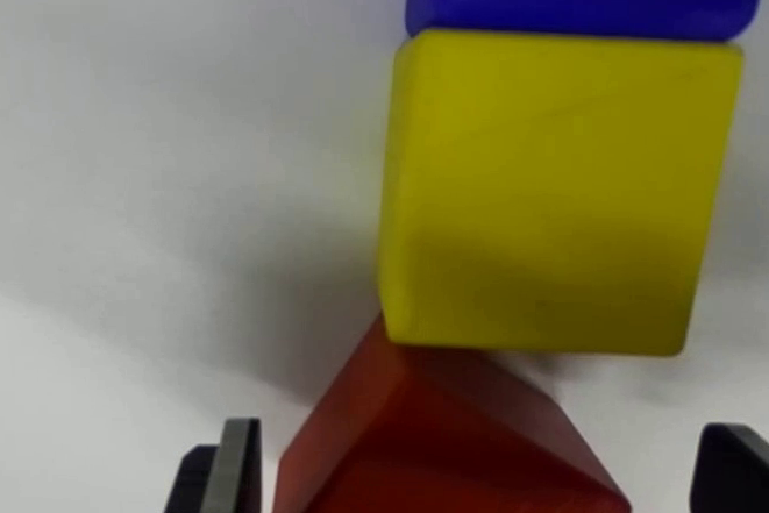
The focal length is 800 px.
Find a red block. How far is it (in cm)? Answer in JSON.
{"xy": [448, 498], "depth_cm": 14.2}
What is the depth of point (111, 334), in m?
0.19
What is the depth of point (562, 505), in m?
0.14
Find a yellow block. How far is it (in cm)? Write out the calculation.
Location: (556, 132)
Edges: (549, 350), (566, 37)
Span in pixels = sqrt((566 - 549)^2 + (350 - 37)^2) = 313 px
Real span ≈ 4.9 cm
Depth = focal length * real span / span in pixels = 800 * 4.9 / 313 = 12.5 cm
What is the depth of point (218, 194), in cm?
17.6
